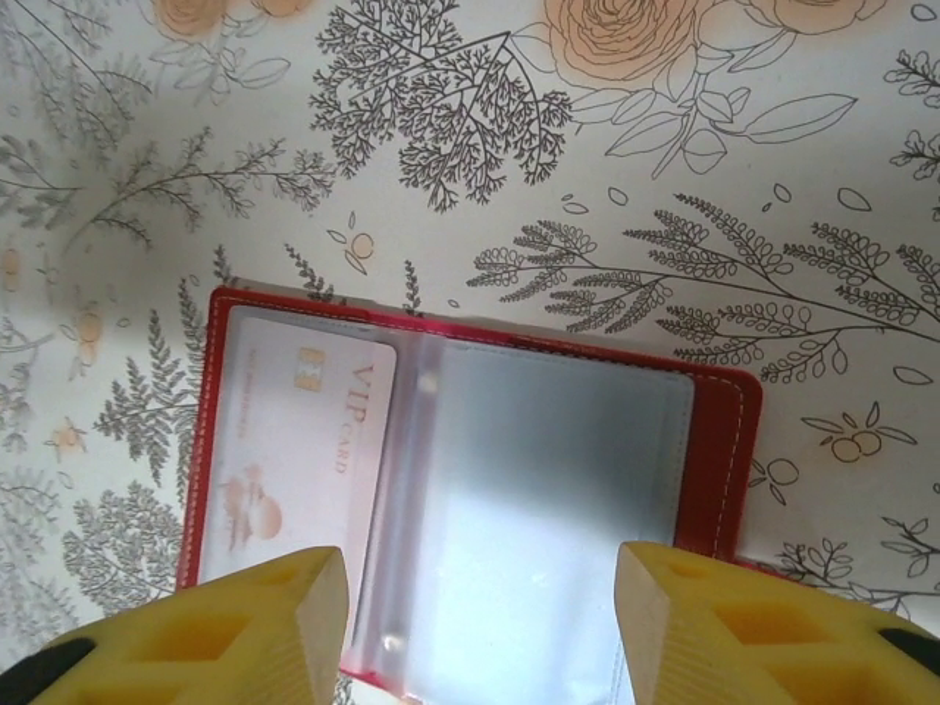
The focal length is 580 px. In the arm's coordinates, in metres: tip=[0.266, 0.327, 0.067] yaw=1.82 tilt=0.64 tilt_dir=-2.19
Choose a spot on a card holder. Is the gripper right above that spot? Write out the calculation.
Card holder: at (536, 454)
Spot straight below the gripper: (569, 504)
Gap right in the picture ≈ -0.008 m
Gap up in the picture ≈ 0.011 m
Picture right, in the arm's axes = (cos(yaw), sin(yaw)) = (cos(1.82), sin(1.82)) = (-0.247, 0.969)
Picture up, in the arm's axes = (-sin(yaw), cos(yaw)) = (-0.969, -0.247)
Move = gap right × picture right + gap up × picture up = -0.008 × (-0.247, 0.969) + 0.011 × (-0.969, -0.247) = (-0.009, -0.010) m
Goal = tip + move = (0.266, 0.327) + (-0.009, -0.010) = (0.257, 0.317) m
Length of the move = √((-0.009)² + (-0.010)²) = 0.013 m
Lined up (within 0.02 m)? 0.013 < 0.02, so yes
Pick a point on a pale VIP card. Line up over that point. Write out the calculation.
Pale VIP card: at (301, 422)
Spot straight below the gripper: (569, 504)
Gap right in the picture ≈ -0.082 m
Gap up in the picture ≈ 0.018 m
Picture right, in the arm's axes = (cos(yaw), sin(yaw)) = (cos(1.82), sin(1.82)) = (-0.247, 0.969)
Picture up, in the arm's axes = (-sin(yaw), cos(yaw)) = (-0.969, -0.247)
Move = gap right × picture right + gap up × picture up = -0.082 × (-0.247, 0.969) + 0.018 × (-0.969, -0.247) = (0.003, -0.084) m
Goal = tip + move = (0.266, 0.327) + (0.003, -0.084) = (0.269, 0.243) m
Length of the move = √(0.003² + (-0.084)²) = 0.084 m
Lined up already (within 0.02 m)? 0.084 ≥ 0.02, so no
